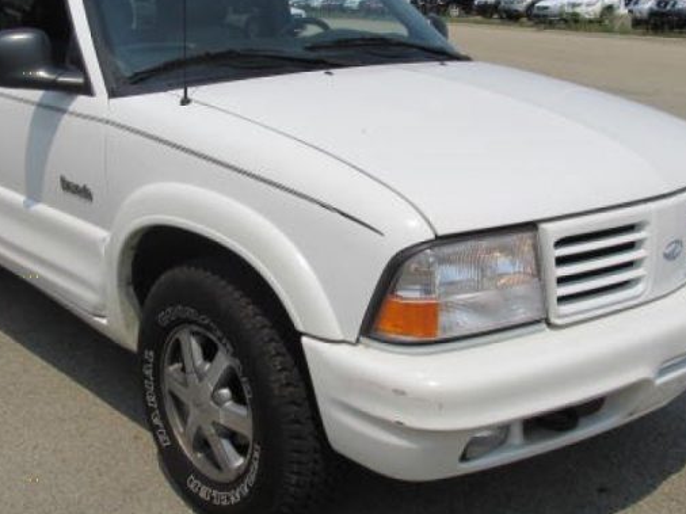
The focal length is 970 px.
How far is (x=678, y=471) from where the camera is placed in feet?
11.3

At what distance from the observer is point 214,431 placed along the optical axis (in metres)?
3.05

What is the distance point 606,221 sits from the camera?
2.68 m

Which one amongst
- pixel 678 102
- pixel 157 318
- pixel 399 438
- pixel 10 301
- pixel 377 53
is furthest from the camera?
pixel 678 102

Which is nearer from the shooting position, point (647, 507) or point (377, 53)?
point (647, 507)

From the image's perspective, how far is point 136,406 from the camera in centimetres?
395

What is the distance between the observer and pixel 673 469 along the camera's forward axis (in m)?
3.46

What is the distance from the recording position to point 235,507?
9.74ft

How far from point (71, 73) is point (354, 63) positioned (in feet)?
3.52

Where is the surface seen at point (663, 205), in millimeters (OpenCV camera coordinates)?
(928, -151, 2846)

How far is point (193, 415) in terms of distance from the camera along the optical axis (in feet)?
10.2

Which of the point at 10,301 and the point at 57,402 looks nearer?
the point at 57,402

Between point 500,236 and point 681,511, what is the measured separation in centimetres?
129

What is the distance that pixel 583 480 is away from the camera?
11.1ft

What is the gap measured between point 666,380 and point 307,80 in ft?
5.05

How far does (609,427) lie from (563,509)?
0.50 meters

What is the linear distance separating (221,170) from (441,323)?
82 cm

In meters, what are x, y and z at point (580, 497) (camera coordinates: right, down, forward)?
(0.79, 0.79, 3.29)

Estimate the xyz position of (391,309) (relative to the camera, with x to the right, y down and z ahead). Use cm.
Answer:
(12, 13, 248)

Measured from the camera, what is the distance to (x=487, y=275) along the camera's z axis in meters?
2.54

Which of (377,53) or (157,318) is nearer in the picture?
(157,318)

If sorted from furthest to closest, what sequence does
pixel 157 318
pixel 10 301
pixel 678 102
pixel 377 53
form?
pixel 678 102
pixel 10 301
pixel 377 53
pixel 157 318

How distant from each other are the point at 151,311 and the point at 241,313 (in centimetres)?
49
